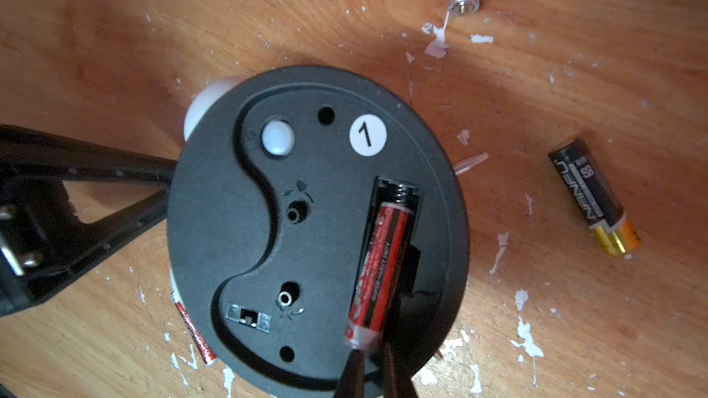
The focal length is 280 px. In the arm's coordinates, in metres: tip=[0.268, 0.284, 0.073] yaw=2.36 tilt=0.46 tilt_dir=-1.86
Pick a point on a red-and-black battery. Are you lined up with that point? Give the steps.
Red-and-black battery: at (391, 235)
Where the gripper would land: (378, 359)
Offset right in the image ≈ 0.004 m
Offset up in the image ≈ 0.041 m
Image right, in the arm's axes = (cos(yaw), sin(yaw)) = (cos(2.36), sin(2.36)) = (-0.710, 0.704)
Image up, in the arm's axes = (-sin(yaw), cos(yaw)) = (-0.704, -0.710)
Move = offset right * image right + offset up * image up = 0.004 * (-0.710, 0.704) + 0.041 * (-0.704, -0.710) = (-0.032, -0.026) m
Target = tip + move = (0.268, 0.284) + (-0.032, -0.026) = (0.236, 0.258) m
Distance to move = sqrt((-0.032)^2 + (-0.026)^2) = 0.041 m
Lined up (within 0.02 m)? 0.041 >= 0.02, so no
